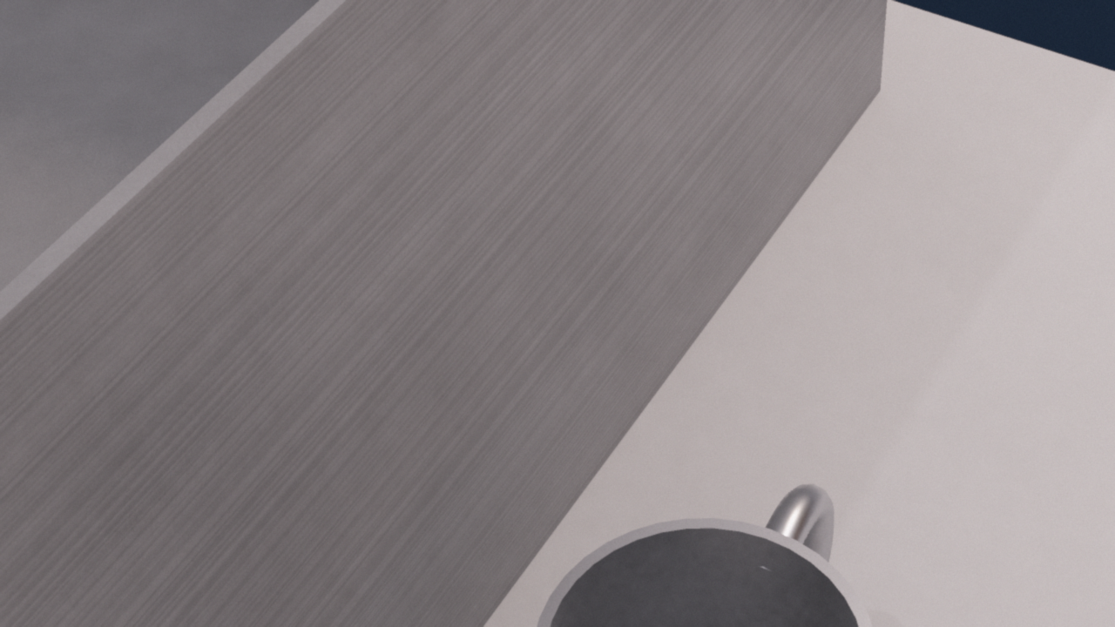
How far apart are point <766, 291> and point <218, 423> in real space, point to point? 276 millimeters
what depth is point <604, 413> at 558 millimeters
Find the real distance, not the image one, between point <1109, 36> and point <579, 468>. 396 millimeters
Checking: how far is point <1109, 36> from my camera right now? 832 millimeters
